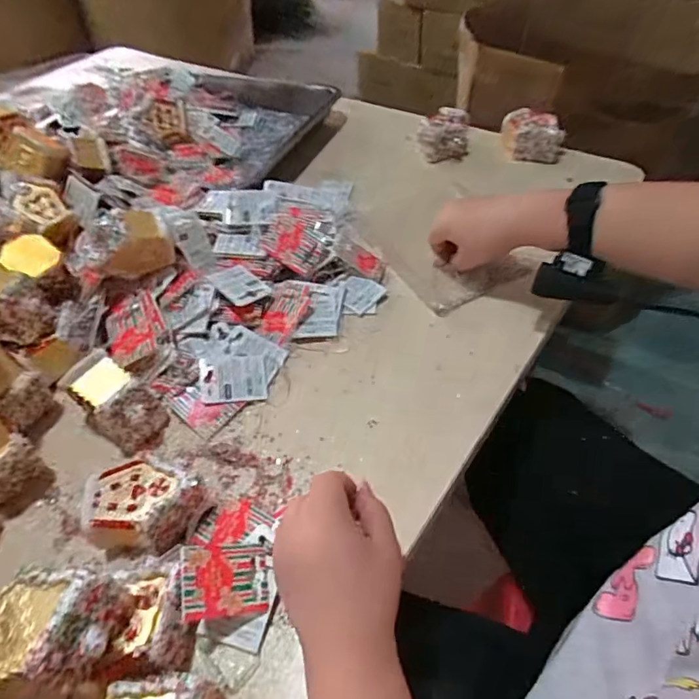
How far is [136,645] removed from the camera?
0.31 m

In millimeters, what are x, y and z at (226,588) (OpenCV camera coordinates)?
(-81, 158, 338)

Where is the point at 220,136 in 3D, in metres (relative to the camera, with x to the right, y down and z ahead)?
(-0.196, -0.323, 0.774)

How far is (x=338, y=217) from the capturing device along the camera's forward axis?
621 mm

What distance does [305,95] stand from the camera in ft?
2.75

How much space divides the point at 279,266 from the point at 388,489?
27.2cm

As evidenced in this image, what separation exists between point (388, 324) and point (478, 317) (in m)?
0.09

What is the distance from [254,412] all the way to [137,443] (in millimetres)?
103

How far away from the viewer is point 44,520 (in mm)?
409

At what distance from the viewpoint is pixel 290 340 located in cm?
51.1

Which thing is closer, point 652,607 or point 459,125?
point 652,607

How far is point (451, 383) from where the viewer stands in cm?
47.9

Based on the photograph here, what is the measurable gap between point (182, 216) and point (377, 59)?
1.76 metres

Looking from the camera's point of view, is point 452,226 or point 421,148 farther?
point 421,148

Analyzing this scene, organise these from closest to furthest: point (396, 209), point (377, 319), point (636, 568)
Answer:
point (636, 568) < point (377, 319) < point (396, 209)

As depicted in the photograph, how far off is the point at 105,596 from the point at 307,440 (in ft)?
0.63

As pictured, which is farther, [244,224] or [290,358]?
[244,224]

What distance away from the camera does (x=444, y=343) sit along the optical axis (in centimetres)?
51.0

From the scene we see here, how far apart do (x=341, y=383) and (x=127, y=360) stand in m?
0.20

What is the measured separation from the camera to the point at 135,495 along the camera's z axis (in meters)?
0.37

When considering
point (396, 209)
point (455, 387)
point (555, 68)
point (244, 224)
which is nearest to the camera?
point (455, 387)

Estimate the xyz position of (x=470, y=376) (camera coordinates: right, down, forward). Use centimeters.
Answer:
(11.4, 2.6, 48.3)

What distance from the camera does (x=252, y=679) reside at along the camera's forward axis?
325 mm
